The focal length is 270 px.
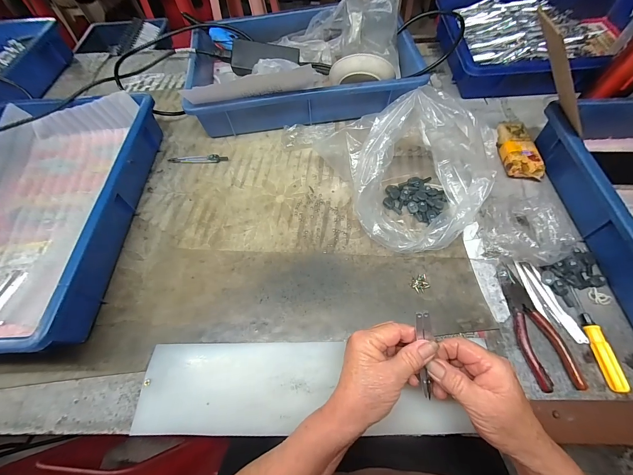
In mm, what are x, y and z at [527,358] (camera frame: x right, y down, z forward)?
(245, 141, 313)

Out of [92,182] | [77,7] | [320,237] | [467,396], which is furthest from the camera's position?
[77,7]

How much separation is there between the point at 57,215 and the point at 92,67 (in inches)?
16.52

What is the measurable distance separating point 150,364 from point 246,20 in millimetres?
653

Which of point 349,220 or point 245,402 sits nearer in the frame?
point 245,402

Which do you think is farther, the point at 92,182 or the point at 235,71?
the point at 235,71

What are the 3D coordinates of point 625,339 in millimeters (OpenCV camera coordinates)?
(370, 122, 323)

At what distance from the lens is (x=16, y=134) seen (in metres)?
0.47

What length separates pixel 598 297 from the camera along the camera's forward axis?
0.34 meters

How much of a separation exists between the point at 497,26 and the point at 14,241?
916 millimetres

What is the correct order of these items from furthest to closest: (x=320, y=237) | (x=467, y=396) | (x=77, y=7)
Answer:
1. (x=77, y=7)
2. (x=320, y=237)
3. (x=467, y=396)

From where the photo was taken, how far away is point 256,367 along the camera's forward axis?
31.8 cm

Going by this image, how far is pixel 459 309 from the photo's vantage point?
0.35 metres

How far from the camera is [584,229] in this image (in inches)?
15.08

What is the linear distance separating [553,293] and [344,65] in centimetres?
46.1

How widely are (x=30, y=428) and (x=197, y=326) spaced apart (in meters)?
0.20

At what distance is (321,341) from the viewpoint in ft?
1.10

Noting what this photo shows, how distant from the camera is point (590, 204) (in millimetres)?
363

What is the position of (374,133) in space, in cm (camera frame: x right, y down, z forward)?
(8.1, -14.6, 38.0)

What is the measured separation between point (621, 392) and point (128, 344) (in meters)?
0.57

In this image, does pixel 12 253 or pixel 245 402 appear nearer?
pixel 245 402

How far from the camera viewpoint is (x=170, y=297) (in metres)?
0.38

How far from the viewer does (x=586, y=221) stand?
0.38 meters
